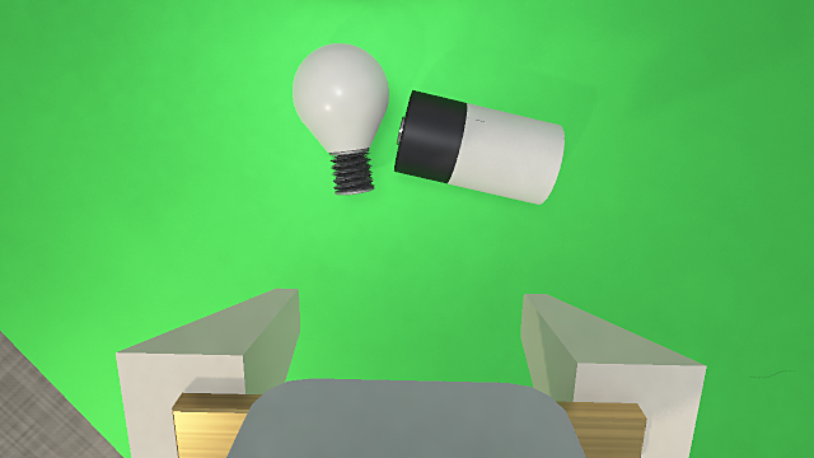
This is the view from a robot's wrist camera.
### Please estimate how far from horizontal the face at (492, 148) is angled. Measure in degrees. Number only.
6

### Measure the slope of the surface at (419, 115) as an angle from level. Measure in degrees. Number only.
27

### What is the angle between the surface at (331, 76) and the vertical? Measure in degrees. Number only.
73

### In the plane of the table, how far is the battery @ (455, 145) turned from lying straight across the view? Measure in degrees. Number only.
13

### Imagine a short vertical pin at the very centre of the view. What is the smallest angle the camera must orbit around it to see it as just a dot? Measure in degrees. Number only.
11

